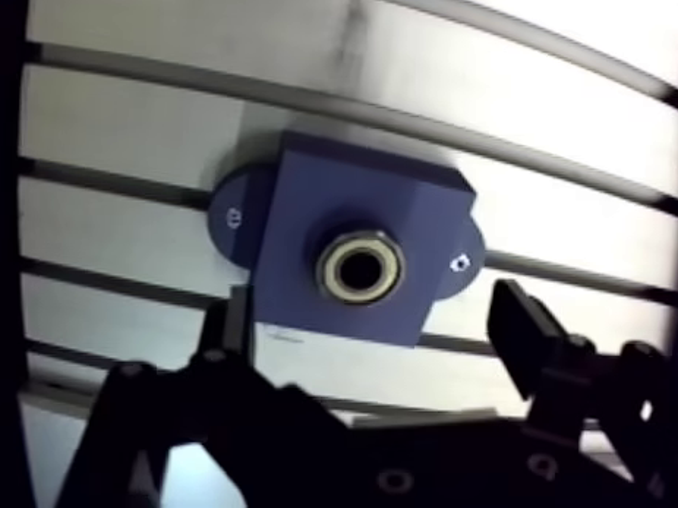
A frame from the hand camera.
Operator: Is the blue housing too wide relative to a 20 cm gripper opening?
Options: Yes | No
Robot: No
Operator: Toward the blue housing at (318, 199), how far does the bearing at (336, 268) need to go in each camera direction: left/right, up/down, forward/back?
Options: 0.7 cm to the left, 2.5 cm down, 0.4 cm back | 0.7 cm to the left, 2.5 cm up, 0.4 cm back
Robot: 0.7 cm to the left, 2.5 cm up, 0.4 cm back
